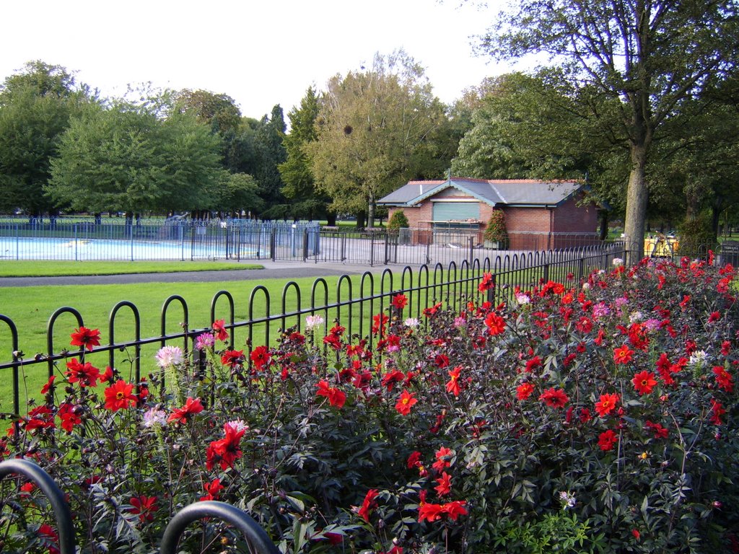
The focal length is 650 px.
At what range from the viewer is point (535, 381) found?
310 cm

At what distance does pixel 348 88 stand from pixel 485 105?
1123 cm

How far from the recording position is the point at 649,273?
348 inches

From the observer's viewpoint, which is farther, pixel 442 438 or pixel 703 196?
pixel 703 196

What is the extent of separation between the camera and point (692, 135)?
16953mm

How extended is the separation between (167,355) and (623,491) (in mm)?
2015

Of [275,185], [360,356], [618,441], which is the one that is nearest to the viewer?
[618,441]

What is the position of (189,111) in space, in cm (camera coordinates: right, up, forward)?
(-1199, 1103, 4297)

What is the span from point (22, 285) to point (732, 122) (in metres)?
16.9

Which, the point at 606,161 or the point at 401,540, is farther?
the point at 606,161

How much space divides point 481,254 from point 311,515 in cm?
2851

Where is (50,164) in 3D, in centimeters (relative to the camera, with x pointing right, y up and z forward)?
(-1949, 687, 3947)

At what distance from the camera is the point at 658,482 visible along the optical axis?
2689mm

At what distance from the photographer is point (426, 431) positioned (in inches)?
123

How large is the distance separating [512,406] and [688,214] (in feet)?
109

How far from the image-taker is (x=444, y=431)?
10.0 ft

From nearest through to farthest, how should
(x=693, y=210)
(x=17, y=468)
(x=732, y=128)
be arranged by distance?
(x=17, y=468)
(x=732, y=128)
(x=693, y=210)

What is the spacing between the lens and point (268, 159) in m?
62.6

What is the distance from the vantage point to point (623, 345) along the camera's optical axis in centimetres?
338

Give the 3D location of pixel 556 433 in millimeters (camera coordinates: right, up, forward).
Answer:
(860, -718, 2963)

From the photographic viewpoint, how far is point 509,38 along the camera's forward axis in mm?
16797

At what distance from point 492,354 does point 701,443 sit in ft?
3.62

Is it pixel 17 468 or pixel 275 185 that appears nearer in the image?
pixel 17 468
